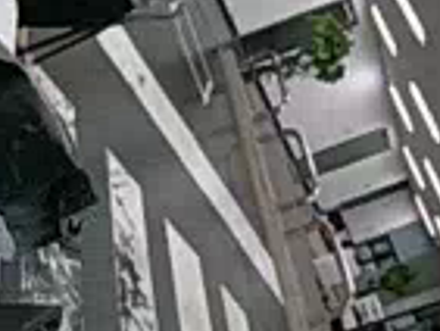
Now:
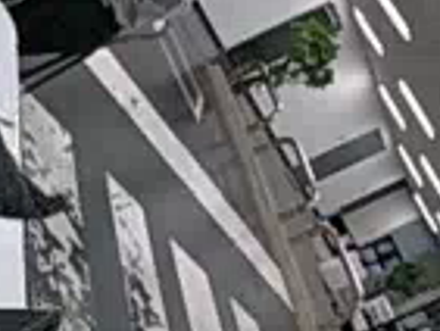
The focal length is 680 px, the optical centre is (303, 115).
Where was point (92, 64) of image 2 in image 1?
[102, 40]
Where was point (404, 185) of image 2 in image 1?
[406, 186]
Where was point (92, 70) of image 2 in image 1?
[102, 46]
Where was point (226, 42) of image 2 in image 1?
[241, 28]
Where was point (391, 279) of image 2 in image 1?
[385, 279]
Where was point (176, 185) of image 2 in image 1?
[177, 168]
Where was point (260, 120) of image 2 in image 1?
[267, 109]
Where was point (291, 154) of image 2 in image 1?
[295, 146]
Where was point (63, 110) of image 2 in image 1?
[70, 84]
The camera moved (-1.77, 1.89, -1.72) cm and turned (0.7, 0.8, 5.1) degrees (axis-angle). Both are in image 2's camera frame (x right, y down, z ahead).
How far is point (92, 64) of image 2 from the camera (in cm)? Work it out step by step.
In image 1: (102, 40)
Lens distortion: small
With the camera's turn undone = (102, 40) rotated by (-0.7, -0.8, -5.1) degrees = (86, 67)
Shift in x = 86 - 92 = -6 px, too small to triangulate
Depth by eye: about 409.8 cm
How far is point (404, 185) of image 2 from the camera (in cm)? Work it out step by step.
In image 1: (406, 186)
Lens distortion: small
With the camera's turn undone = (406, 186) rotated by (-0.7, -0.8, -5.1) degrees = (403, 185)
Shift in x = 403 - 404 = -1 px, too small to triangulate
Depth by eye: about 830.1 cm
